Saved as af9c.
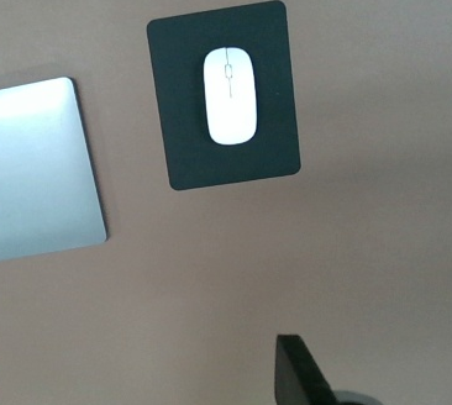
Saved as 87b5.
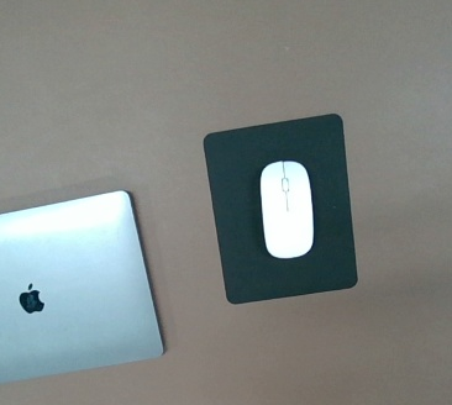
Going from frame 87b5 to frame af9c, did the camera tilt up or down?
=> Down
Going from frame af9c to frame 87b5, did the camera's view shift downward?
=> No
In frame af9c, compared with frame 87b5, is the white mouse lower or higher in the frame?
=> Higher
